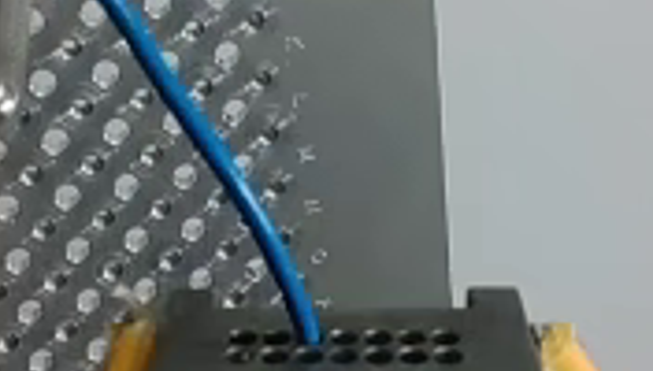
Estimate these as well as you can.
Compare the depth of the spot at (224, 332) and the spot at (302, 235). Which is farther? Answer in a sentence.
Comparing the spot at (224, 332) with the spot at (302, 235), the object at greater depth is the spot at (302, 235).
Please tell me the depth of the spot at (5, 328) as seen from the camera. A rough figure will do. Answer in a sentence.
The camera is separated from the spot at (5, 328) by 388 millimeters.
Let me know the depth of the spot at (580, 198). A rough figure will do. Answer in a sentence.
The spot at (580, 198) lies at roughly 1207 millimeters from the camera.
